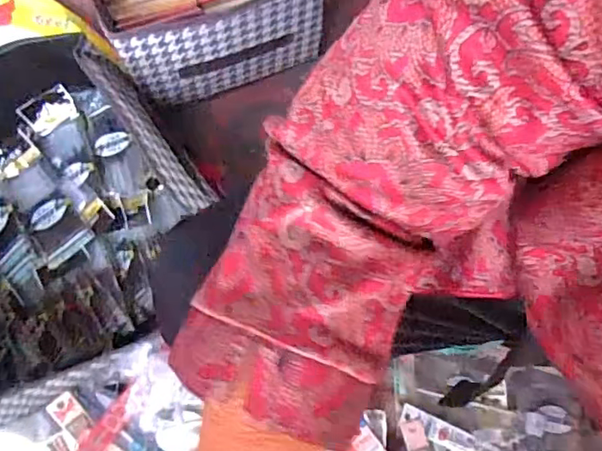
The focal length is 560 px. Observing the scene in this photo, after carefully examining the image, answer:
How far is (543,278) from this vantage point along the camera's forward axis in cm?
24.3

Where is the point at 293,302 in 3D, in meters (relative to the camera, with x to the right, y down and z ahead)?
(-0.002, 0.027, 0.203)

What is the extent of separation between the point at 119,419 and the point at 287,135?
0.498 m

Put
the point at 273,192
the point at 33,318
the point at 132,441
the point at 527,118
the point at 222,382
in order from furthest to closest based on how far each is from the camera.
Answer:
1. the point at 33,318
2. the point at 132,441
3. the point at 273,192
4. the point at 222,382
5. the point at 527,118

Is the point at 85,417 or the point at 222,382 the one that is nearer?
the point at 222,382

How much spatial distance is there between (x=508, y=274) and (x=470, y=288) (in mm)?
22

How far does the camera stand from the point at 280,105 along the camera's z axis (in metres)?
0.854

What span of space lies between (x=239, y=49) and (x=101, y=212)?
27.2 centimetres

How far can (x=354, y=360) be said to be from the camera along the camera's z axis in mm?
208

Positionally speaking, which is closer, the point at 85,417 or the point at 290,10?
the point at 85,417

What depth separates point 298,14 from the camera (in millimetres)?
706

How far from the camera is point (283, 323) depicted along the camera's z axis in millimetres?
199

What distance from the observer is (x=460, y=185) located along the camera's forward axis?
7.84 inches

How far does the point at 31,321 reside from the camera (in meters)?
0.691

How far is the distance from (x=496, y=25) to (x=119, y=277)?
61.9 cm

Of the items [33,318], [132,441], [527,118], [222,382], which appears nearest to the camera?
[527,118]

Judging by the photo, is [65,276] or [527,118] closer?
[527,118]

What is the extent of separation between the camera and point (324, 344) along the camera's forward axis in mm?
202

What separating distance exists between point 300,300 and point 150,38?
21.08 inches

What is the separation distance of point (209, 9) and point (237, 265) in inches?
26.10

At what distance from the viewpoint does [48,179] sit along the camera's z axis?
0.713 m

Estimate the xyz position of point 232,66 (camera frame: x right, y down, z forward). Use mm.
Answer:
(-93, -220, 751)

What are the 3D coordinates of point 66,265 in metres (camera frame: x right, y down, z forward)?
(-0.289, 0.048, 0.694)
